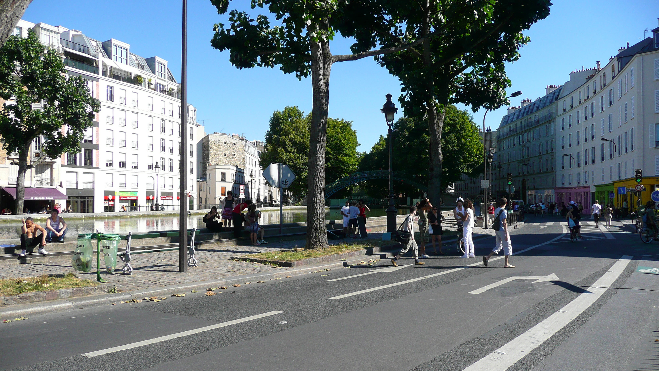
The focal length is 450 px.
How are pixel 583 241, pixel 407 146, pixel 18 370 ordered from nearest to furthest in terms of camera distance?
pixel 18 370 < pixel 583 241 < pixel 407 146

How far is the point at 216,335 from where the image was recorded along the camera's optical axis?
213 inches

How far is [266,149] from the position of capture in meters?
68.1

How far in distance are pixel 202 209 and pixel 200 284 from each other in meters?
50.9

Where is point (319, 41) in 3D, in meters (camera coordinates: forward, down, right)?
(11.68, -3.73, -0.26)

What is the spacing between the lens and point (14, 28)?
19.6 ft

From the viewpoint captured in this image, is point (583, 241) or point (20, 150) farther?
point (20, 150)

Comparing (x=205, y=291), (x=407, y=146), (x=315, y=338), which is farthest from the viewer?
(x=407, y=146)

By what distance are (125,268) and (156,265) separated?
5.30ft

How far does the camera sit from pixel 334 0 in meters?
11.4

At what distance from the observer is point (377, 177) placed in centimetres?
6344

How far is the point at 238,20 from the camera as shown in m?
12.8

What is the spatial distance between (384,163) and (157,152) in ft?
110

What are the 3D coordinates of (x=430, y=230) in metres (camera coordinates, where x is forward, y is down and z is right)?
(14.09, 1.41, 3.14)

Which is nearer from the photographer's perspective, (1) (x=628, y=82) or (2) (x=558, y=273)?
(2) (x=558, y=273)

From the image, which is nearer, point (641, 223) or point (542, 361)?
point (542, 361)

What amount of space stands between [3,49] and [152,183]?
32.1 m

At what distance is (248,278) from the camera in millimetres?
9570

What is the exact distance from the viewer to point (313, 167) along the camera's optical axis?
12.9 m

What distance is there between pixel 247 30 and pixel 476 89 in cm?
1183

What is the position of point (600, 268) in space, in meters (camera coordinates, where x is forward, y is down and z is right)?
(10.98, 2.00, 6.58)

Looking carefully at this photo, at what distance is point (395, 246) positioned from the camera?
1534 centimetres

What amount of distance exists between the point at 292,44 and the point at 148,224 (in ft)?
81.3
